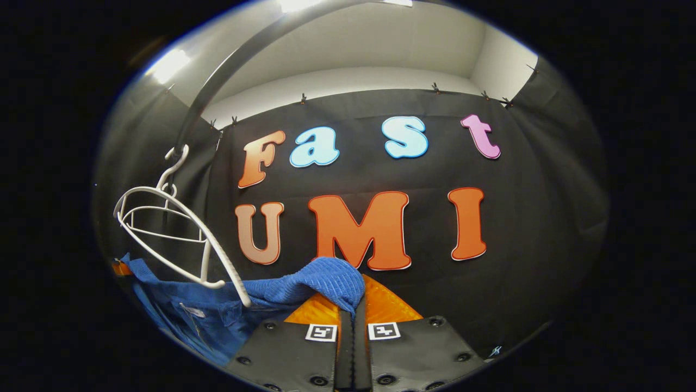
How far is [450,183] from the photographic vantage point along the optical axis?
57.6 centimetres

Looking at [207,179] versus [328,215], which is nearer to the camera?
[328,215]

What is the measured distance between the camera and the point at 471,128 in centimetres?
61.2

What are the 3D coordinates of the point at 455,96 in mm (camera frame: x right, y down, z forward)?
(594, -659, 678)

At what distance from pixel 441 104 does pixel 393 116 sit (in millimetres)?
296

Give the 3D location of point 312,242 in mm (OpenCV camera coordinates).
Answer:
(-141, 179, 624)

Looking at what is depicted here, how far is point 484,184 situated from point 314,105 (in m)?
0.958

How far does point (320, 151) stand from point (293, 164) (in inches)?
5.49

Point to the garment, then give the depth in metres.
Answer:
(326,281), 0.106 metres

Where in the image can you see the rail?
[217, 71]

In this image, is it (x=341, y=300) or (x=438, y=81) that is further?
(x=438, y=81)

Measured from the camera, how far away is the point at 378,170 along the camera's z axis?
0.646 metres

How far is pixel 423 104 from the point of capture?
699 millimetres

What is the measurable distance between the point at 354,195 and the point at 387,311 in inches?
22.22

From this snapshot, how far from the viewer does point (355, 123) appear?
735mm

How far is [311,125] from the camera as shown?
78.7 cm

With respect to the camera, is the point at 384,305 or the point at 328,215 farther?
the point at 328,215

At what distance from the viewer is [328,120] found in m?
0.775

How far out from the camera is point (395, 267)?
53.9 centimetres
